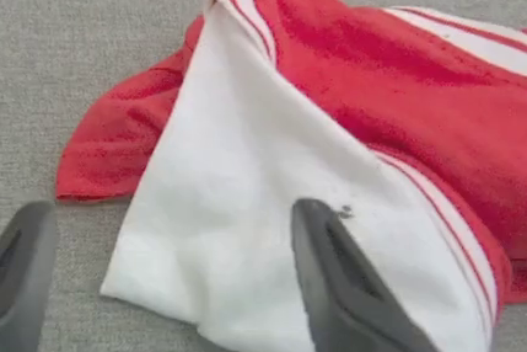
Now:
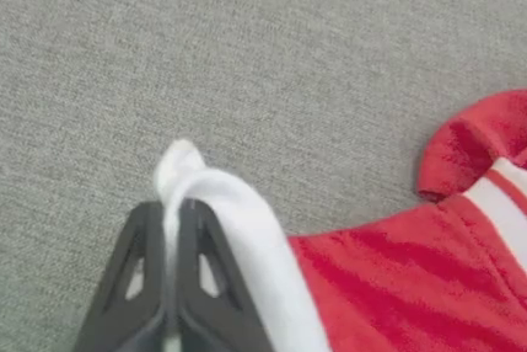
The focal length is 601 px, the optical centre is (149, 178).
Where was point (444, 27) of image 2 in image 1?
[70, 38]
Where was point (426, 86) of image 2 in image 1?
[54, 99]
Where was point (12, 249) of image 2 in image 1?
out of view
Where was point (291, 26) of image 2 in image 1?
out of view
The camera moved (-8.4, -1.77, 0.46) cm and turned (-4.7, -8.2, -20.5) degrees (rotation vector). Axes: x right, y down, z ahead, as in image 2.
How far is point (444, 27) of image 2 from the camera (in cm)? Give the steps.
Match in image 1: (70, 38)
Lens distortion: small
Without the rotation = (70, 38) rotated by (4.7, 8.2, 20.5) degrees = (218, -18)
Parallax in x = 218 − 444 = -226 px
Pixels from centre = 218 − 149 = 69 px
Depth = (focal length × move right − pixels from centre × move ahead) ÷ parallax = (601 × (-8.4) − 69 × 0.46) ÷ (-226) = (-5048.4 − 31.74) ÷ (-226) = -5080.14 ÷ (-226) = 22.5 cm
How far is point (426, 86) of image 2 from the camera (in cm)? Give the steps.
Match in image 1: (54, 99)
Lens distortion: small
Without the rotation = (54, 99) rotated by (4.7, 8.2, 20.5) degrees = (181, 37)
Parallax in x = 181 − 426 = -245 px
Pixels from centre = 181 − 149 = 32 px
Depth = (focal length × move right − pixels from centre × move ahead) ÷ parallax = (601 × (-8.4) − 32 × 0.46) ÷ (-245) = (-5048.4 − 14.72) ÷ (-245) = -5063.12 ÷ (-245) = 20.7 cm
